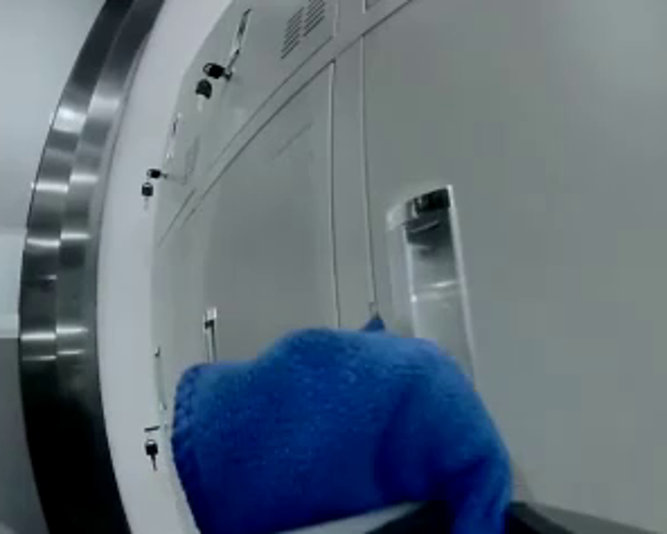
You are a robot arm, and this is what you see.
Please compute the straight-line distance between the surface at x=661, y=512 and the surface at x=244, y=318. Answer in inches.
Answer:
I'd say 13 in.
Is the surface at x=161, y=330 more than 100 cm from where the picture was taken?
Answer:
No
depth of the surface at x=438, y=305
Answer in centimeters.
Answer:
Somewhere near 15 cm.
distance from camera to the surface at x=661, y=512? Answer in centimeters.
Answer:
Maybe 6 cm.
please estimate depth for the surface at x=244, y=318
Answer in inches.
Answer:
Roughly 12 in from the viewpoint.
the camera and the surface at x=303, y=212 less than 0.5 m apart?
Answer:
Yes
